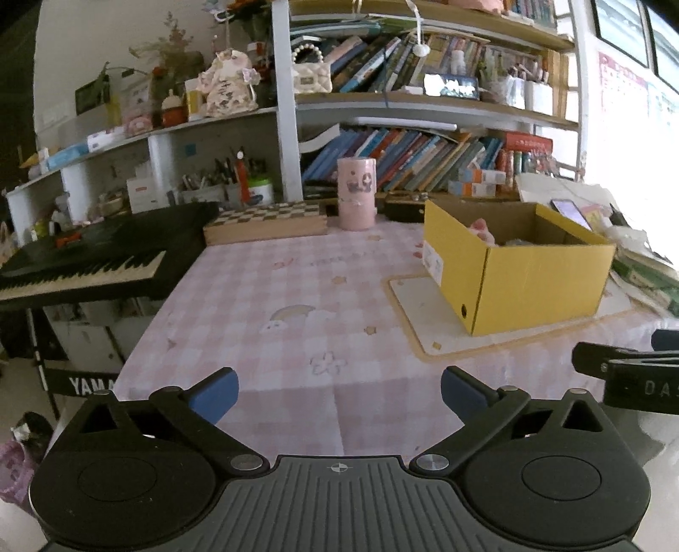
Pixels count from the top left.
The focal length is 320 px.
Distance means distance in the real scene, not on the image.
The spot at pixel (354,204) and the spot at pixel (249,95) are thirty-nine centimetres apart.
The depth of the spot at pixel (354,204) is sixty-eight centimetres.
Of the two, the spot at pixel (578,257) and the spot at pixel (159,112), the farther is the spot at pixel (159,112).
